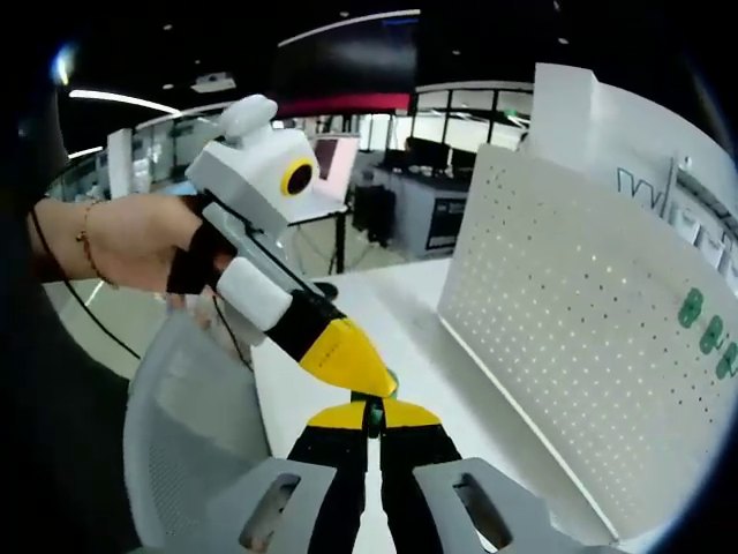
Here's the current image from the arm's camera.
What's the camera's distance to the spot at pixel 416,211? Tell me briefly.
Around 236.0cm.
Determine whether the spot at pixel 452,425 or the spot at pixel 390,251 is closer to the camera. Tell me briefly.
I'd say the spot at pixel 452,425.
ok so the spot at pixel 277,433 and the spot at pixel 436,115, which one is further away from the camera in this shot
Tell me briefly.
The spot at pixel 436,115, by depth.
distance from the spot at pixel 390,251 to the spot at pixel 277,433? Tell me briefly.
I'd say 246.7cm.
From where this photo was taken, how far away is the spot at pixel 234,377? Tell me briefly.
Somewhere near 31.1cm.
Give me the range from the camera to the spot at pixel 374,338. Tell me briefly.
46.2cm from the camera.
What's the spatial distance between the spot at pixel 374,338 and the spot at pixel 416,211? Tell me briefly.
About 212.5cm apart.
